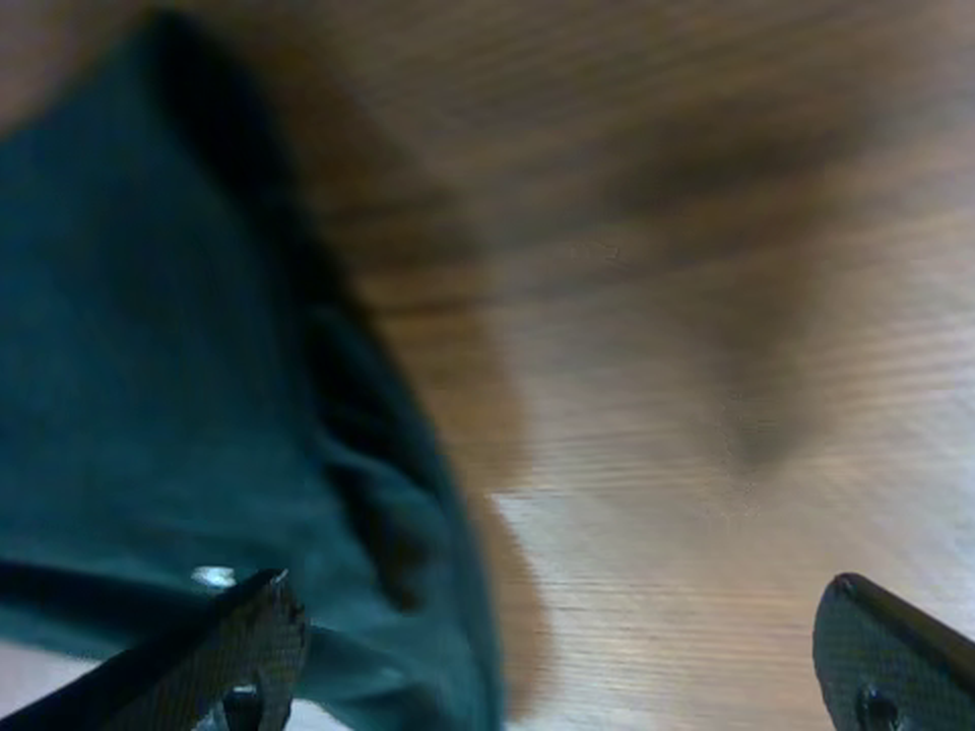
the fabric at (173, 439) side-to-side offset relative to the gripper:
left by 10 centimeters
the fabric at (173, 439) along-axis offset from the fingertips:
7 centimeters
